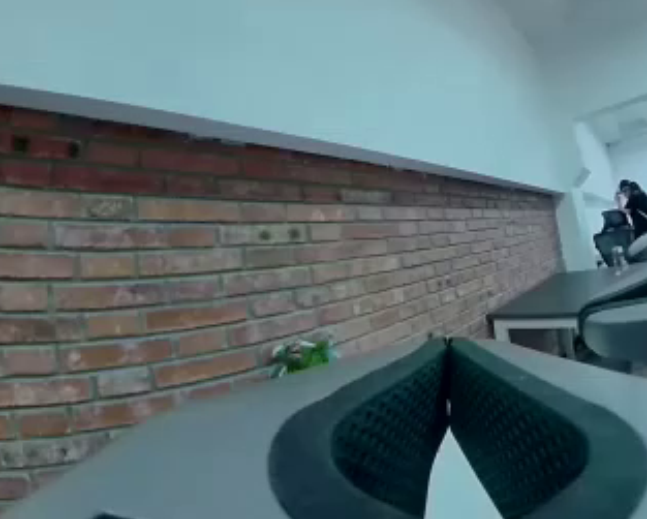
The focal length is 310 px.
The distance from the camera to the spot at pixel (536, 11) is 1.799 meters.
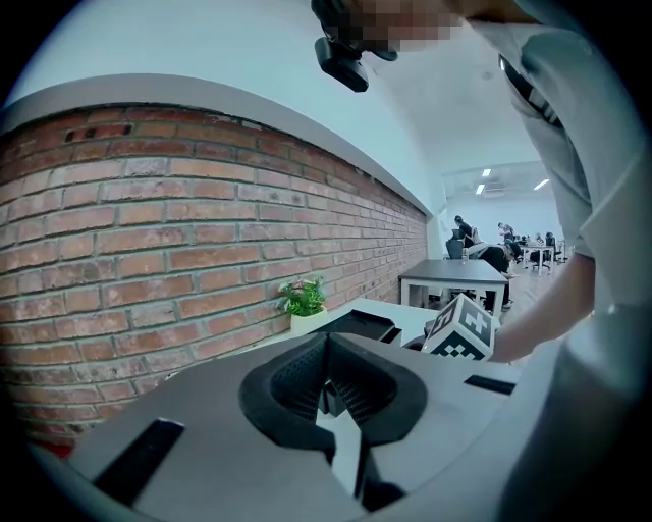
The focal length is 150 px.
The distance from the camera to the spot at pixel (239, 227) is 0.391 meters.
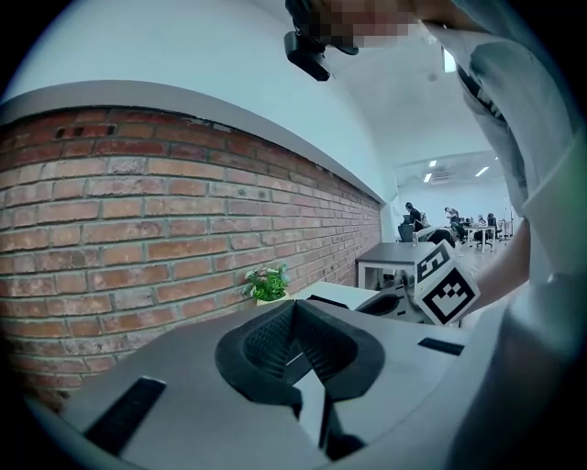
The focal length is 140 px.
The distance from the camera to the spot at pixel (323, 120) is 0.677 meters.
